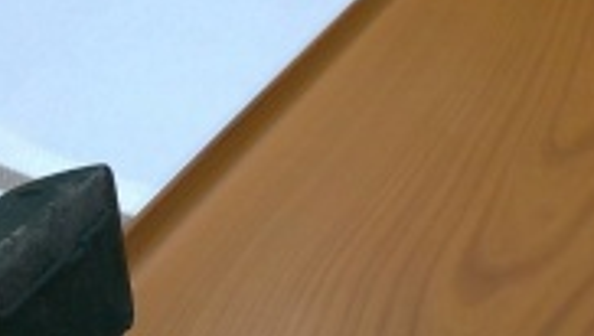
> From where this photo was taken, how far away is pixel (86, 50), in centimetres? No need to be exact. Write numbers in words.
thirty-eight centimetres
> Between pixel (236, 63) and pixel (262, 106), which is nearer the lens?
pixel (262, 106)
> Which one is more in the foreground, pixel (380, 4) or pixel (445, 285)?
pixel (445, 285)
